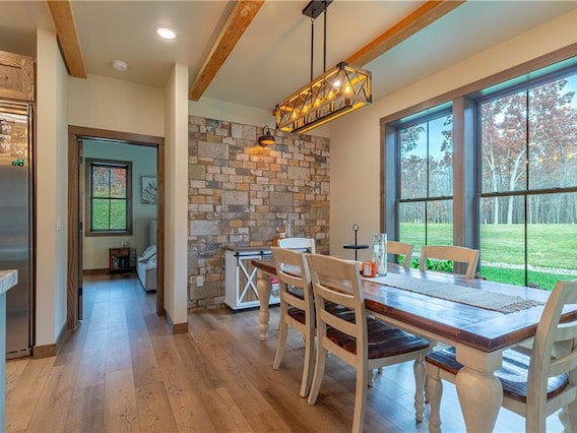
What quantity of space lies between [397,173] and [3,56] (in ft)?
13.8

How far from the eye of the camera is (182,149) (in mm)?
3204

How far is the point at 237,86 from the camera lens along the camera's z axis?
3.72m

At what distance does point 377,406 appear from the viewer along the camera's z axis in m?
1.96

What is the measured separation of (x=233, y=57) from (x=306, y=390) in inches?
119

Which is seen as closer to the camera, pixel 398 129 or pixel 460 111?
pixel 460 111

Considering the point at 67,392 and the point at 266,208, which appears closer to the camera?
the point at 67,392

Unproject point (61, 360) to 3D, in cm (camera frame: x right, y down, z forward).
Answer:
(-191, 121, 253)

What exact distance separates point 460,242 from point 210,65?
3062 mm

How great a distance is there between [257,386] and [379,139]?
3.26 m

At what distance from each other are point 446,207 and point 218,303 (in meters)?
3.04

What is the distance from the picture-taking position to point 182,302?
320cm

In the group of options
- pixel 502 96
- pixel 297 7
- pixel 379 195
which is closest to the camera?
pixel 297 7

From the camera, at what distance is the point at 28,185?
2540 mm

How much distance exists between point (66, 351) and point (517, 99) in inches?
186

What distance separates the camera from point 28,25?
2527mm

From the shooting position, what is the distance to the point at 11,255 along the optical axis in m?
2.46

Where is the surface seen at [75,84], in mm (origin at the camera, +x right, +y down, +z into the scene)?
(-2325, -1435, 3284)

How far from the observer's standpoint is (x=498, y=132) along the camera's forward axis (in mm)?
3033

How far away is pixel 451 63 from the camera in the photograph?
3.17m

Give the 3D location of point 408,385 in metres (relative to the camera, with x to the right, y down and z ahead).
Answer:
(0.86, 1.21, 2.20)

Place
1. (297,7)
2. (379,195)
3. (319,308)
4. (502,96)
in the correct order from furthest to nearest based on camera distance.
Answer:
(379,195), (502,96), (297,7), (319,308)
